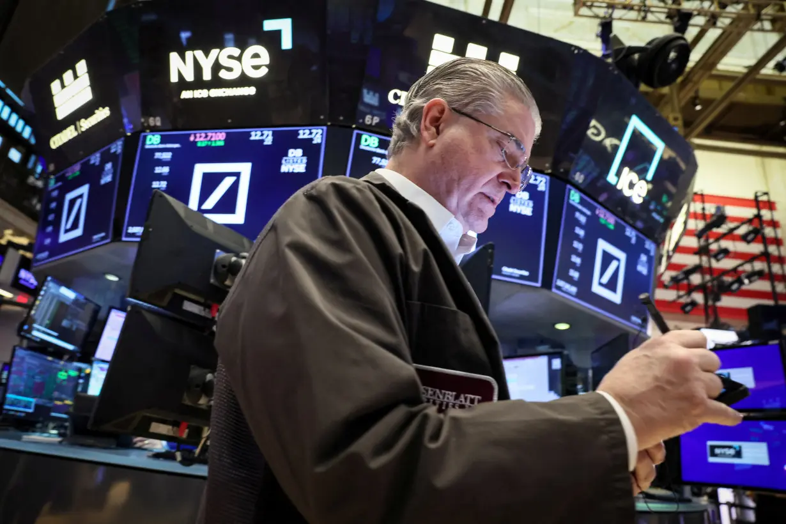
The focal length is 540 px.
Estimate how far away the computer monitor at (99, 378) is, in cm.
455.9
